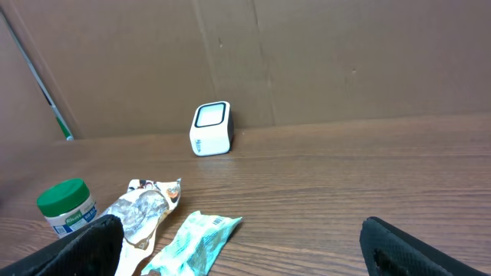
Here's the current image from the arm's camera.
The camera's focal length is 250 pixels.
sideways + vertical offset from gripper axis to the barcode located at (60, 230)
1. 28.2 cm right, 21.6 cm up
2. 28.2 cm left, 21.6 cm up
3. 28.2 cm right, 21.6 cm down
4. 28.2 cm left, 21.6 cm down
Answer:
4. 28.2 cm left, 21.6 cm down
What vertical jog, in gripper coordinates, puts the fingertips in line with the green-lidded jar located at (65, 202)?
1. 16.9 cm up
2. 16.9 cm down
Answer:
2. 16.9 cm down
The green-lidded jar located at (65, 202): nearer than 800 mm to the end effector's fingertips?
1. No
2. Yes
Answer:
2. Yes
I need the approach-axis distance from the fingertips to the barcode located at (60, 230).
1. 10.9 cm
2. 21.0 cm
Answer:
2. 21.0 cm
